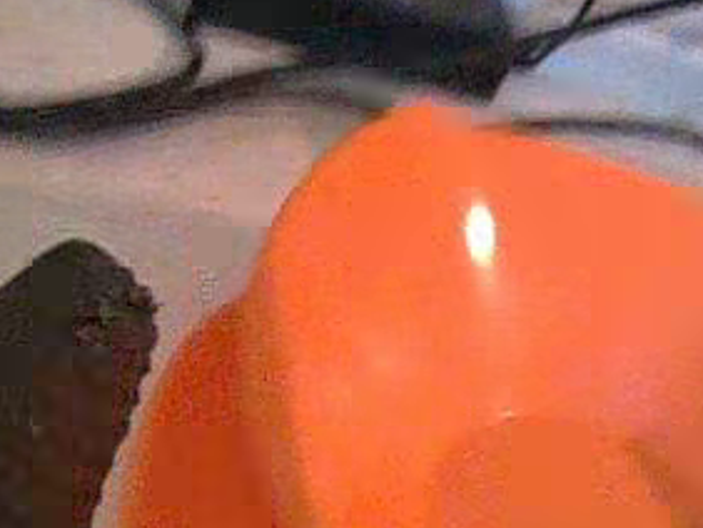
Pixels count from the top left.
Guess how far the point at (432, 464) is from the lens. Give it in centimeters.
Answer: Around 23.7 centimeters
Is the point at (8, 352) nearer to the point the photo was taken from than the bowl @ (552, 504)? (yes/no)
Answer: Yes
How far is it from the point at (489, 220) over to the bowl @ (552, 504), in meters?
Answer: Around 0.070 meters
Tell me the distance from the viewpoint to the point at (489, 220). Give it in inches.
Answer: Around 9.7 inches
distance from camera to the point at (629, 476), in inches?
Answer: Around 9.9 inches
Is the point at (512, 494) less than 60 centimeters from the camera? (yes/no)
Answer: Yes
